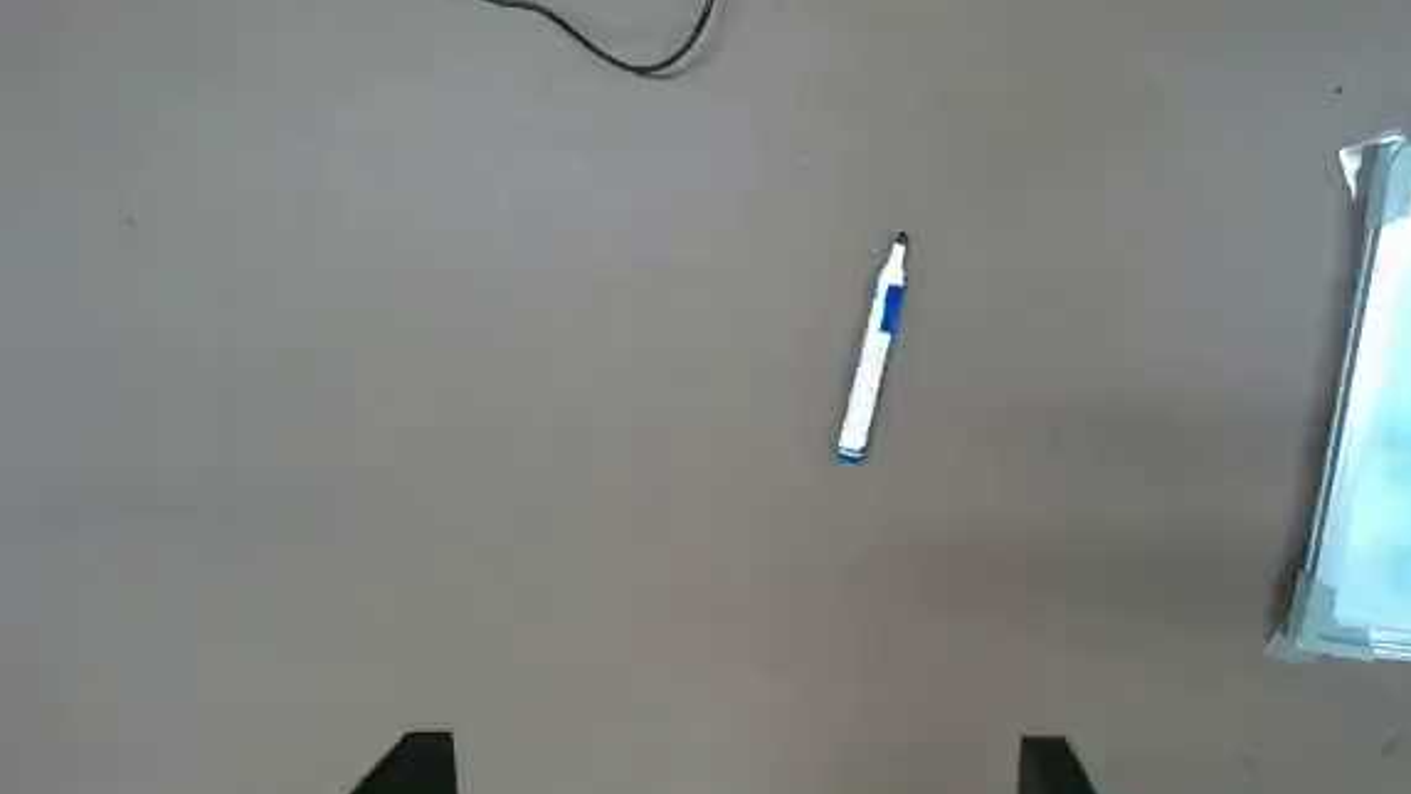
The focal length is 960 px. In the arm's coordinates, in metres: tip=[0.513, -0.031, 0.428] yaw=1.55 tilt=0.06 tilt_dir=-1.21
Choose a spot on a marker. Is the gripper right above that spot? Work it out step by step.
Marker: pixel (891, 279)
Spot straight below the gripper: (832, 418)
Gap right in the image ≈ 0.033 m
Gap up in the image ≈ 0.083 m
Image right, in the arm's axes = (cos(yaw), sin(yaw)) = (cos(1.55), sin(1.55)) = (0.021, 1.000)
Image up, in the arm's axes = (-sin(yaw), cos(yaw)) = (-1.000, 0.021)
Move = gap right × image right + gap up × image up = 0.033 × (0.021, 1.000) + 0.083 × (-1.000, 0.021) = (-0.082, 0.035) m
New position = tip + move = (0.513, -0.031) + (-0.082, 0.035) = (0.431, 0.004) m
Length of the move = √((-0.082)² + 0.035²) = 0.089 m
Lined up (within 0.02 m)? 0.089 ≥ 0.02, so no
